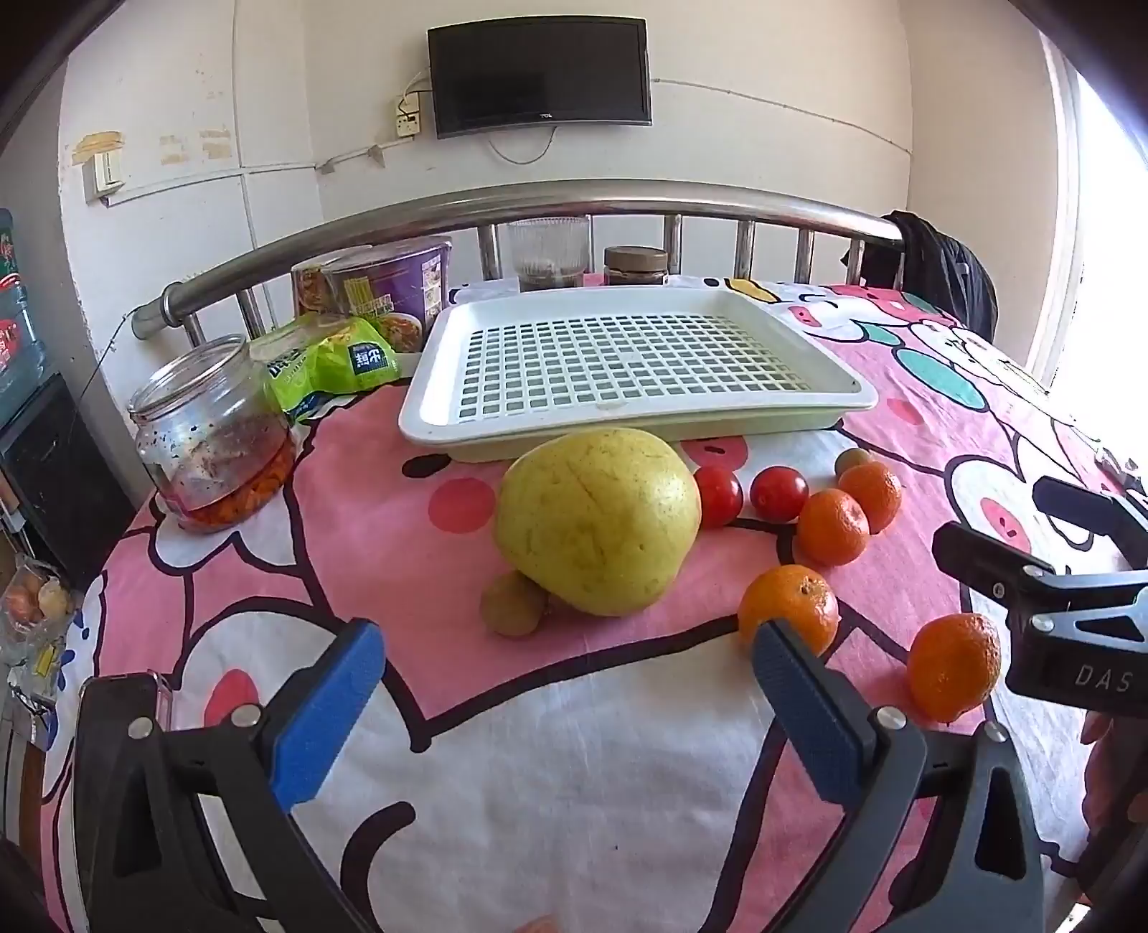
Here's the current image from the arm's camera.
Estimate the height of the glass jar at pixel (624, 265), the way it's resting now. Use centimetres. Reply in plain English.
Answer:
Its top is 6.7 cm up.
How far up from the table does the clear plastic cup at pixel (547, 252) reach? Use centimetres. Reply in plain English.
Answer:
Its top is 10.3 cm up.
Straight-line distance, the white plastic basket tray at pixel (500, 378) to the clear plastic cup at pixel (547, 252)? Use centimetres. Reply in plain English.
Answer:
It's about 17.4 cm.
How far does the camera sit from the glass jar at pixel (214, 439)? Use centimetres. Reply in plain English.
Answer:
About 19.6 cm from the camera.
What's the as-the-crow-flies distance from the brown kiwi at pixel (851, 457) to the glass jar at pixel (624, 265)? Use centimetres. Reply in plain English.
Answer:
Straight line: 31.8 cm.
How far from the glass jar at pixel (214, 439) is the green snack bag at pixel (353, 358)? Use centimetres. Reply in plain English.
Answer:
roughly 13.9 cm
